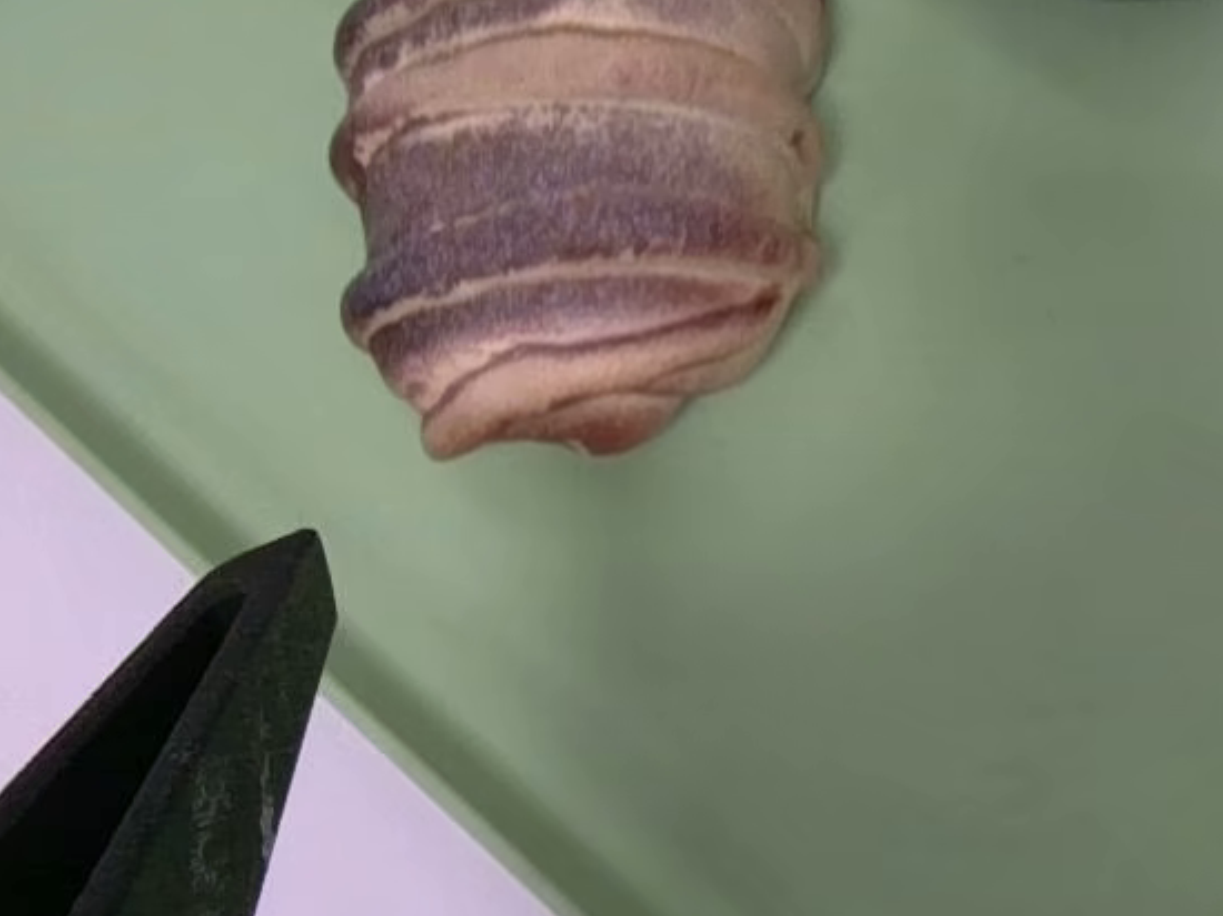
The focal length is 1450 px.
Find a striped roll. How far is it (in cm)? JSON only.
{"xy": [583, 141], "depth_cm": 18.1}
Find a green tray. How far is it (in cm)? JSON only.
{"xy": [1208, 717], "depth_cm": 19.2}
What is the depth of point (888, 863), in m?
0.198
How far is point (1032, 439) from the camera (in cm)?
20.4
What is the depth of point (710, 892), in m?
0.203
